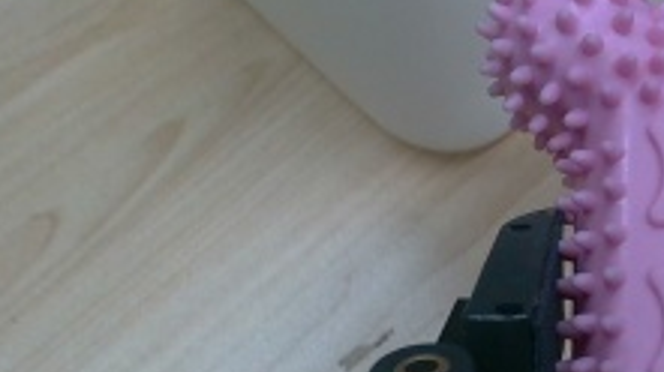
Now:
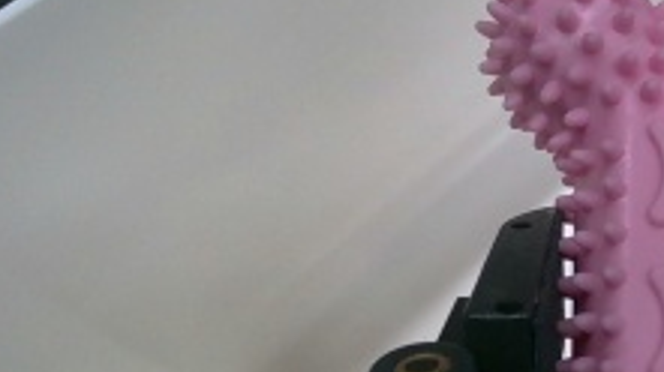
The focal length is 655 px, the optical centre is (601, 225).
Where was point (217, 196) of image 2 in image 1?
out of view
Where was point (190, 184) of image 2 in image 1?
out of view
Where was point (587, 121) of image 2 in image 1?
moved
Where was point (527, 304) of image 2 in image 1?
on the gripper
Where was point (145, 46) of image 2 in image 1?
out of view
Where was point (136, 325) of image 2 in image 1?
out of view
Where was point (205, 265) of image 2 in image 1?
out of view
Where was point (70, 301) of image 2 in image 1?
out of view
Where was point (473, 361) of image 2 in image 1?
on the gripper
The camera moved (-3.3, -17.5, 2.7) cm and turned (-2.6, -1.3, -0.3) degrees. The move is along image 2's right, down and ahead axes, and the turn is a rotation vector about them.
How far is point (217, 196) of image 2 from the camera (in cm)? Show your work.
Match in image 1: out of view, so can't triangulate
Depth ≈ 18.0 cm
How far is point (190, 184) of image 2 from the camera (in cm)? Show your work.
Match in image 1: out of view, so can't triangulate
Depth ≈ 16.9 cm
